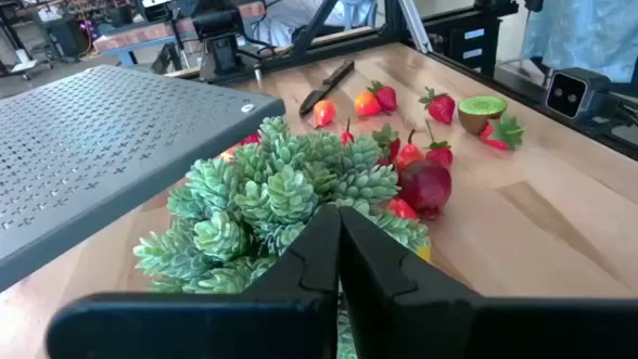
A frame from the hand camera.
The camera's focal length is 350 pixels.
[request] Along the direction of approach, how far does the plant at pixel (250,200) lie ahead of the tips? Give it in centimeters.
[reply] approximately 5.7cm
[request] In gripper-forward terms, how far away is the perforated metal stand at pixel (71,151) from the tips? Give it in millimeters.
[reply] approximately 133mm
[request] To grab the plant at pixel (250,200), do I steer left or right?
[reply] left
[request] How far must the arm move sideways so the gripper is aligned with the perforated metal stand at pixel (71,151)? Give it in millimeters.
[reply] 173mm to the left
